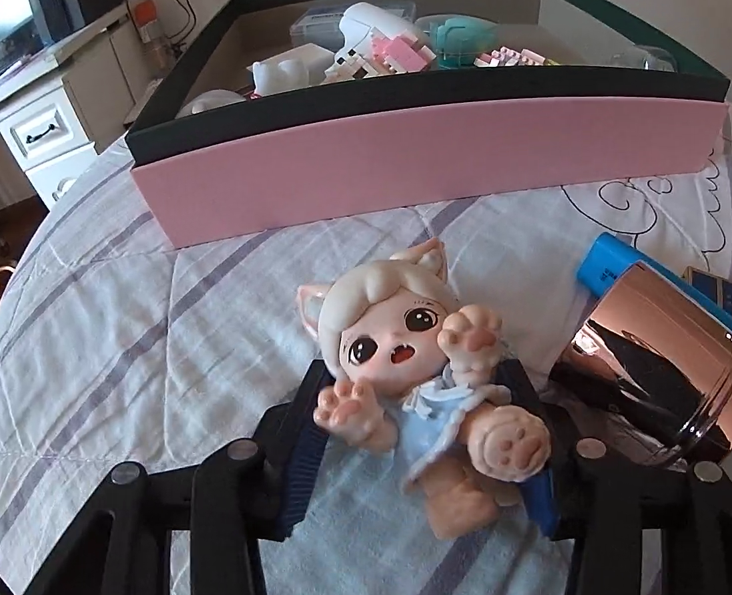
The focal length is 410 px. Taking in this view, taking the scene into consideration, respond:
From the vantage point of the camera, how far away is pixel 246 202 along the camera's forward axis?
157mm

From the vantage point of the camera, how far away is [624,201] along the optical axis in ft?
0.511

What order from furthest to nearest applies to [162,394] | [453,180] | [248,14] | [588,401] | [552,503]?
1. [248,14]
2. [453,180]
3. [162,394]
4. [588,401]
5. [552,503]

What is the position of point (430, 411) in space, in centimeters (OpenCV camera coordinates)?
(1.3, 2.4, 8.4)

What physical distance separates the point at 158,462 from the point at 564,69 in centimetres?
19.8

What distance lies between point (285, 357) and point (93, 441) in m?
0.081

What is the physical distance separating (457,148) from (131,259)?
0.497 feet

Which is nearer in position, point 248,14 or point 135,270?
point 135,270

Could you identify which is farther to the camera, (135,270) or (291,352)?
(135,270)

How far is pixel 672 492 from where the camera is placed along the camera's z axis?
59 millimetres

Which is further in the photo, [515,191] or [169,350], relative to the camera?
[515,191]

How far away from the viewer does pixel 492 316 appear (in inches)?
3.42

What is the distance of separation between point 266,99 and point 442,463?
0.123m

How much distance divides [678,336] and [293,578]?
117mm

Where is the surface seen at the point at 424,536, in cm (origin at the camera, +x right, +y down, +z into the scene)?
(1.4, 6.3, 9.4)

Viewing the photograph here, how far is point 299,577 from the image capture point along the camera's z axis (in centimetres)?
9.0

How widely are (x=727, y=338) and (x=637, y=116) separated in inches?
4.49

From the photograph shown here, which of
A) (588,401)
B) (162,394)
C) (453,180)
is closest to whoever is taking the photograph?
(588,401)

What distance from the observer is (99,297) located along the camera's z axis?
156mm

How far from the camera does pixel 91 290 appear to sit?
0.159 meters

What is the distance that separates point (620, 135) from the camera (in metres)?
0.146

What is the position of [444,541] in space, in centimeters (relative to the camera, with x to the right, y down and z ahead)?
(1.9, 6.5, 9.3)

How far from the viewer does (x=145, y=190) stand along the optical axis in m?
0.146
